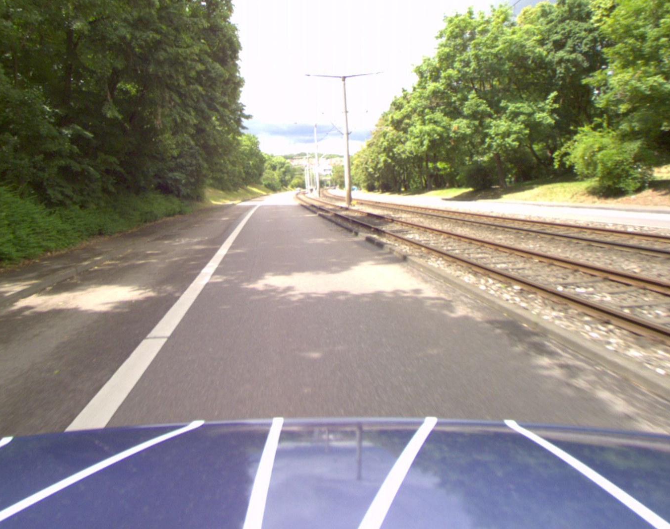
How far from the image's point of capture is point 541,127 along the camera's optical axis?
32.2 metres

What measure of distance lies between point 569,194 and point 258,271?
24724 mm

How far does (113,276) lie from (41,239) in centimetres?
334

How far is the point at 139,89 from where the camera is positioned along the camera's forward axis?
18.2m

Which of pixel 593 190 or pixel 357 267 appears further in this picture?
pixel 593 190

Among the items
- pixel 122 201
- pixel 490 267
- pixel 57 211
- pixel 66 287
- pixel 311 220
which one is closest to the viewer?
pixel 66 287

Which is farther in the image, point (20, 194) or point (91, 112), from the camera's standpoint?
point (91, 112)

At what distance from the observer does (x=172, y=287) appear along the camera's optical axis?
7.86 metres

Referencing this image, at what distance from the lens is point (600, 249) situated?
10.7 metres

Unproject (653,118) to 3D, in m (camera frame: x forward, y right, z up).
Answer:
(21.91, 14.34, 6.78)

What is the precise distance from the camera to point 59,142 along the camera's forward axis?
38.0 ft

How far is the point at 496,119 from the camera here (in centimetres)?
3321

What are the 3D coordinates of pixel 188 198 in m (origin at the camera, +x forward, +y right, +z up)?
(34.13, -11.70, 5.12)

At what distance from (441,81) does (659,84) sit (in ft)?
57.7

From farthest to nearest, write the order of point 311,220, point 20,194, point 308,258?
point 311,220 > point 20,194 > point 308,258

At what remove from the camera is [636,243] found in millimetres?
11703

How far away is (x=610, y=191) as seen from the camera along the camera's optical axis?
24.5m

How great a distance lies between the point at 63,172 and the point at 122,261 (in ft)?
17.1

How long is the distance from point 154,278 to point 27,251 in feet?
11.7

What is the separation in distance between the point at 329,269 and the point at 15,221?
736 centimetres

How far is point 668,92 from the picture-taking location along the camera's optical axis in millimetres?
19265

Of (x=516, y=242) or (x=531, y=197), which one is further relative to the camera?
(x=531, y=197)

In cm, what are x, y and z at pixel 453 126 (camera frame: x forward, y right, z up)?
(3248, 823, 990)
